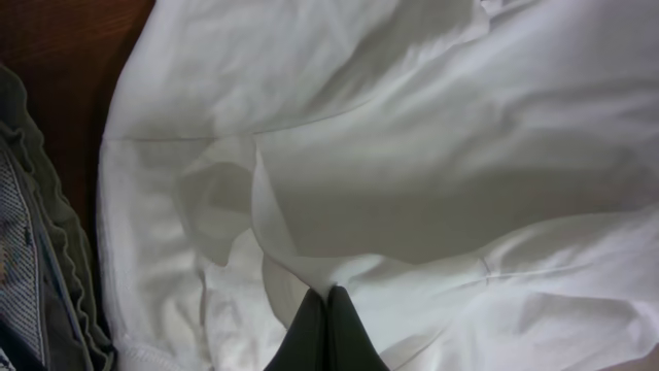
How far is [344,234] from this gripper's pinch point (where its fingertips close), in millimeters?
131

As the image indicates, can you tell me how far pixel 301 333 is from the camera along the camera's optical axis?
67 mm

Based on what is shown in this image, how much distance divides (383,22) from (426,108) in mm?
63

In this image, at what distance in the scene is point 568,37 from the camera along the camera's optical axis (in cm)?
22.7

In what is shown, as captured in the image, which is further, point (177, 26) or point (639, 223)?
point (639, 223)

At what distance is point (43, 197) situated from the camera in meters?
0.193

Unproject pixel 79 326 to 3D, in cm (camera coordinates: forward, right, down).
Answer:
(19.2, -14.6, 8.1)

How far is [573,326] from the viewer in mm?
232

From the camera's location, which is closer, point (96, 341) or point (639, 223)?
point (96, 341)

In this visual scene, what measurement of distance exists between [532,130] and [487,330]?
0.142 meters

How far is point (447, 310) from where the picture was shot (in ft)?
0.728

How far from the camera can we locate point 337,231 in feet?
0.739

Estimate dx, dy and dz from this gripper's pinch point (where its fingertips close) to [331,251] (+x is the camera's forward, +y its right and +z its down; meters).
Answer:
(0.130, 0.001, 0.010)

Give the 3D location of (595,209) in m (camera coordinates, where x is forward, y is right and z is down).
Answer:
(0.232, 0.185, 0.016)

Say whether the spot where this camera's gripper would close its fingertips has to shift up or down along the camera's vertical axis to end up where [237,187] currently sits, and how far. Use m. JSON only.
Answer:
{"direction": "up", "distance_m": 0.033}

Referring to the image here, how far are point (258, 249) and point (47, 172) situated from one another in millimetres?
133

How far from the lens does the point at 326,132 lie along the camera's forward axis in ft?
0.720

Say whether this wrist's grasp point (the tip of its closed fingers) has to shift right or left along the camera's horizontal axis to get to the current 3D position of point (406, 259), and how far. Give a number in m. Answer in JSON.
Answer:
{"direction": "right", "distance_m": 0.052}

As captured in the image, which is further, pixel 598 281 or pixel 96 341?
pixel 598 281

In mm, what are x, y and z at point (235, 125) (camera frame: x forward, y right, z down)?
(214, -61, -39)

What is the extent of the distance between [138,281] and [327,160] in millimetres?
145

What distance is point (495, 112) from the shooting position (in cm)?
22.7

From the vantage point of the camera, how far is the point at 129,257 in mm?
209

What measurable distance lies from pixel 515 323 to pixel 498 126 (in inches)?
5.36

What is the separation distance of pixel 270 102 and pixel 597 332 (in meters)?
0.276
